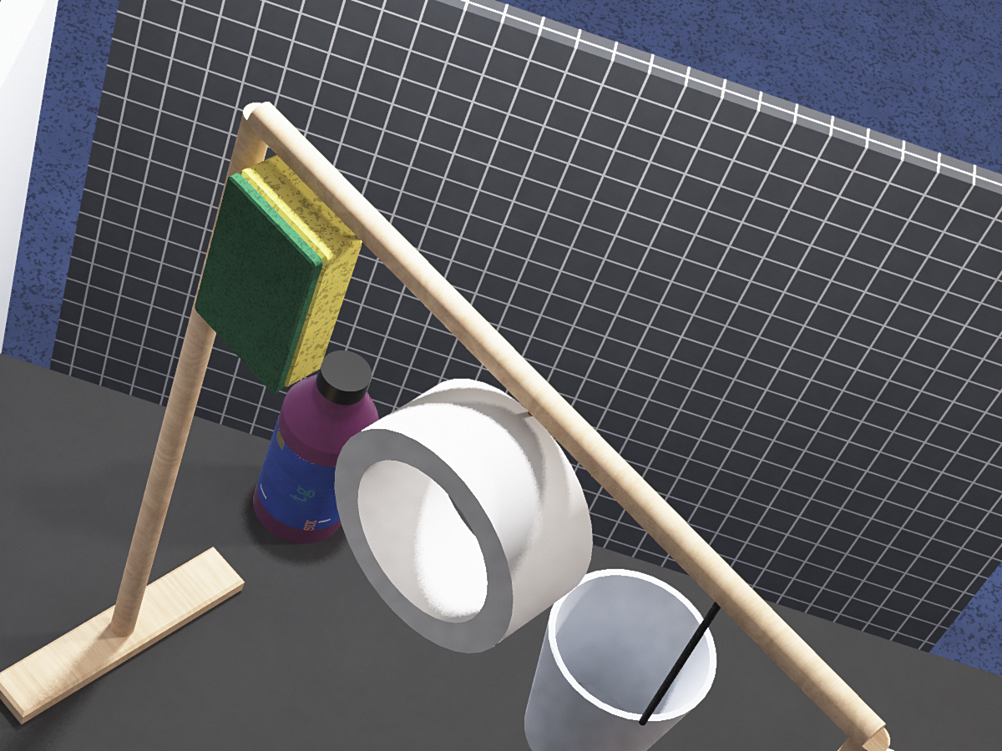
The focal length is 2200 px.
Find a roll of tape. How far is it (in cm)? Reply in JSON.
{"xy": [495, 497], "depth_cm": 87.5}
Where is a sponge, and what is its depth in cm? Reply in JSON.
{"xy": [275, 273], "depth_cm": 94.4}
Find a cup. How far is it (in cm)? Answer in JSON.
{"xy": [615, 665], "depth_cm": 102.1}
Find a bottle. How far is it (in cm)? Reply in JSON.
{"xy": [312, 449], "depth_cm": 127.9}
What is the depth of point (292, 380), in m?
0.99
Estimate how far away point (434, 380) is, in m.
1.74
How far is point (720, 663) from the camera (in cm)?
138.0
